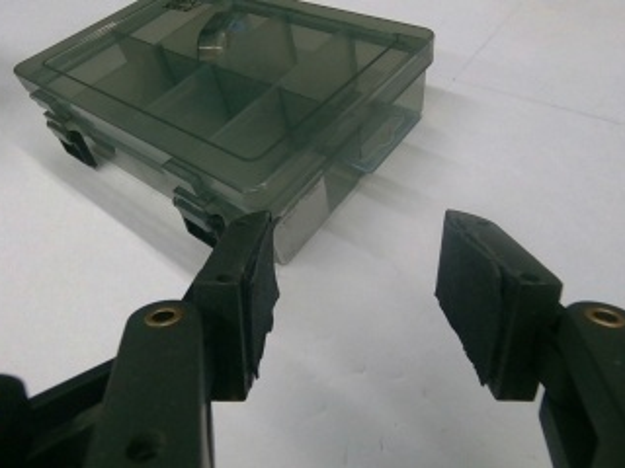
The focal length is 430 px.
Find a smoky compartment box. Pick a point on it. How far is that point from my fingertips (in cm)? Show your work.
Where the fingertips would meet: pixel (357, 258), depth ≈ 11.2 cm
Smoky compartment box: pixel (166, 96), depth ≈ 21.3 cm
Ahead = object depth − fingertip depth = 21.3 − 11.2 = 10.1 cm
Right of the fingertips ≈ -8.8 cm
Down from the fingertips ≈ -7.6 cm
Distance = √(ahead² + right² + down²) = √(10.1² + (-8.8)² + (-7.6)²) = 15.4 cm
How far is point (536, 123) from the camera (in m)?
0.22
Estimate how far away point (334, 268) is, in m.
0.19
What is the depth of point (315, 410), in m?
0.15
